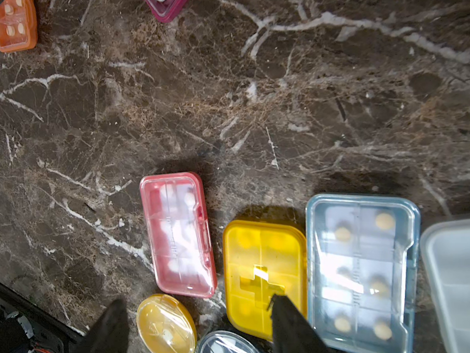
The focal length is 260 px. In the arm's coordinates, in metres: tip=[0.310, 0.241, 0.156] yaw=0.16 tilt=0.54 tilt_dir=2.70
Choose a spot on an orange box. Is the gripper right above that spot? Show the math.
Orange box: pixel (14, 12)
Spot straight below the gripper: (276, 200)
Gap right in the picture ≈ -0.321 m
Gap up in the picture ≈ 0.182 m
Picture right, in the arm's axes = (cos(yaw), sin(yaw)) = (cos(0.16), sin(0.16)) = (0.987, 0.159)
Picture up, in the arm's axes = (-sin(yaw), cos(yaw)) = (-0.159, 0.987)
Move = gap right × picture right + gap up × picture up = -0.321 × (0.987, 0.159) + 0.182 × (-0.159, 0.987) = (-0.346, 0.129) m
New position = tip + move = (0.310, 0.241) + (-0.346, 0.129) = (-0.036, 0.370) m
Distance to move = √((-0.346)² + 0.129²) = 0.369 m
Lined up (within 0.02 m)? 0.369 ≥ 0.02, so no
